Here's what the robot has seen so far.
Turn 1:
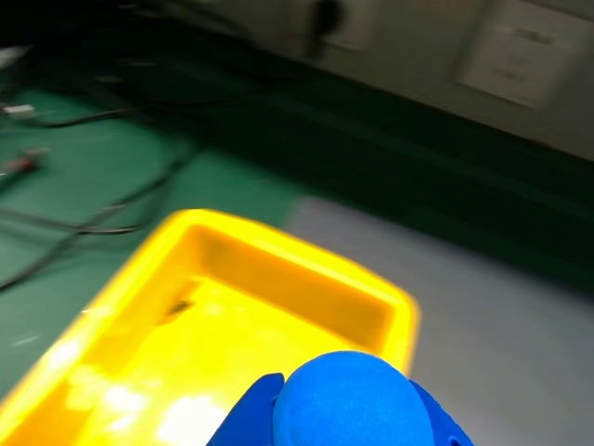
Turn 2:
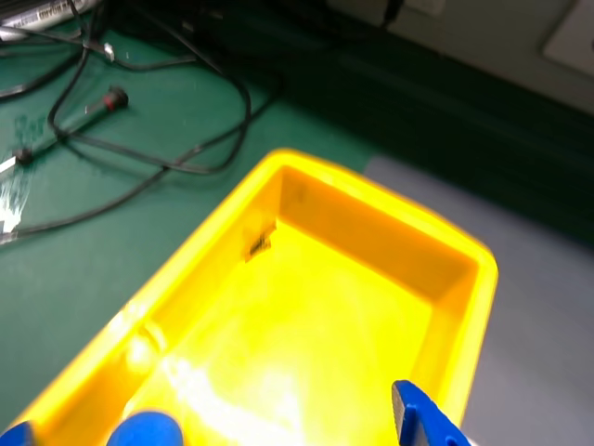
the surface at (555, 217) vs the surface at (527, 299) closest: surface at (527, 299)
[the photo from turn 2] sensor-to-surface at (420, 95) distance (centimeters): 27.1
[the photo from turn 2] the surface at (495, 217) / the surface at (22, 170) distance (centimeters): 28.5
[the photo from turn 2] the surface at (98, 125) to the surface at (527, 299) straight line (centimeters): 27.6
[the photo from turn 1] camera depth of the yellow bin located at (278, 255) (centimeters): 14.1
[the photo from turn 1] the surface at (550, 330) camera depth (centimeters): 17.5
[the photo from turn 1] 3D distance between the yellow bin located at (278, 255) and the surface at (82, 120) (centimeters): 20.7
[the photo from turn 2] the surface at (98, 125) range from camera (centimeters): 21.0
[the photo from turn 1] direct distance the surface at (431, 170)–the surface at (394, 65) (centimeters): 11.1
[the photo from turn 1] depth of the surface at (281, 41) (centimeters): 31.8
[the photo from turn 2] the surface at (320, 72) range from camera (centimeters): 27.7
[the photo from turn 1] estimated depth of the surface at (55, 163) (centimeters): 21.5
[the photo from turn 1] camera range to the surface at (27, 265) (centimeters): 16.7
